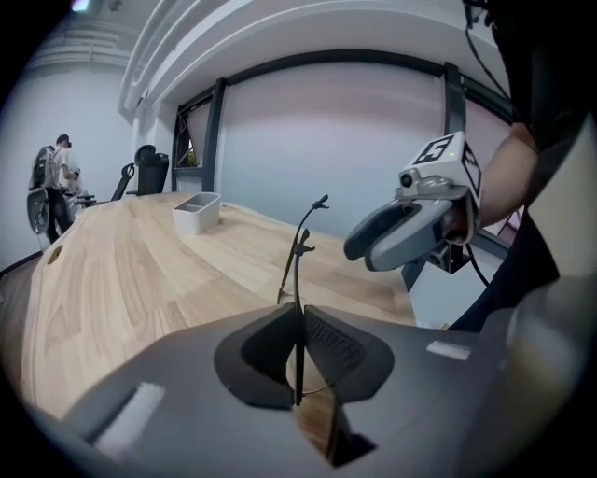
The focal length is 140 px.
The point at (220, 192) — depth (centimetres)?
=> Approximately 126 centimetres.
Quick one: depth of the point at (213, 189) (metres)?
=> 1.26 metres from the camera.
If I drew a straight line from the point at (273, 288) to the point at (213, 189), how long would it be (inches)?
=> It's about 56 inches.
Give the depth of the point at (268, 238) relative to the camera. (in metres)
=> Approximately 0.38 metres.
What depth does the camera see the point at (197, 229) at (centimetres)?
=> Looks like 32 centimetres.
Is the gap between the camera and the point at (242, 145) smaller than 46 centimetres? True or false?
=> False
